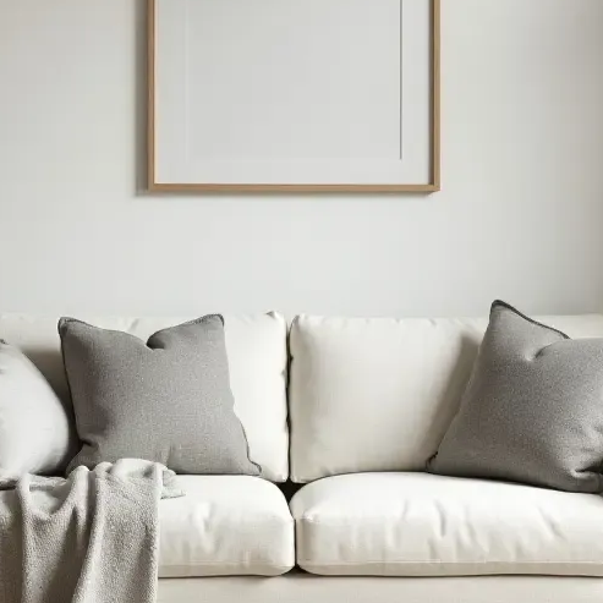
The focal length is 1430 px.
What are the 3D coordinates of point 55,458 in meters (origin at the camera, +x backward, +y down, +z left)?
(-3.52, 0.38, 0.60)

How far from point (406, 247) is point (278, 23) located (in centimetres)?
74

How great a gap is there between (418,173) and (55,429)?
4.20ft

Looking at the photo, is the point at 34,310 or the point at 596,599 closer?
the point at 596,599

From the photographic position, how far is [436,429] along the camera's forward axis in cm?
377

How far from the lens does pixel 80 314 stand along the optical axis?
4005 millimetres

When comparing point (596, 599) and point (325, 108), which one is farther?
point (325, 108)

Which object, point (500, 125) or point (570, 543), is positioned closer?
point (570, 543)

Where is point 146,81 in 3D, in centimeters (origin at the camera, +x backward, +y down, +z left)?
(-402, -62, 44)

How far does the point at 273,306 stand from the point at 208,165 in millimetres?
442

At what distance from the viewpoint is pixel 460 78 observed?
4.07 m

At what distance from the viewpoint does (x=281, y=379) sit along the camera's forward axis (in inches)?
152

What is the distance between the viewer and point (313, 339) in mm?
3851

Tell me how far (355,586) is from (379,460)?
1.80 feet

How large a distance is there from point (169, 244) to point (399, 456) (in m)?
0.90

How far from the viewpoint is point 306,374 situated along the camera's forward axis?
3.83m

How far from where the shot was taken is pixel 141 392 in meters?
3.53

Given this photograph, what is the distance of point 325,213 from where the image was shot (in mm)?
4085

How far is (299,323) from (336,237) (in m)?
0.33

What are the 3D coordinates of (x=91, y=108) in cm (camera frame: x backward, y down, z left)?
(-403, -55, 60)

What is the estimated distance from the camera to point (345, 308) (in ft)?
13.5
